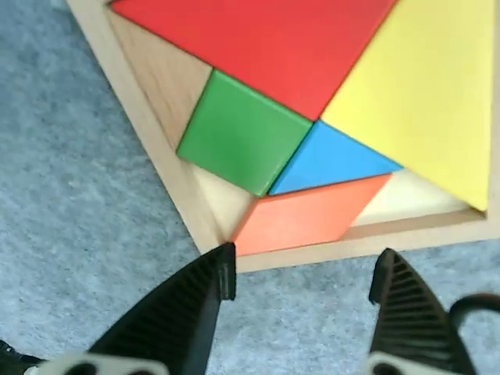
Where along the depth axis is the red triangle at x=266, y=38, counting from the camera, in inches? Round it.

4

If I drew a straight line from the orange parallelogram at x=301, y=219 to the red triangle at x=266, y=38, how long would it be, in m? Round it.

0.07

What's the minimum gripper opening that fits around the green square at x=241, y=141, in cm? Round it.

4

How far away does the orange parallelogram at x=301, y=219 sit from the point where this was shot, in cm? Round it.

14

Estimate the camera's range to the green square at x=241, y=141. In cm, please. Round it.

12

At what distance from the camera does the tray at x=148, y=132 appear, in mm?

126

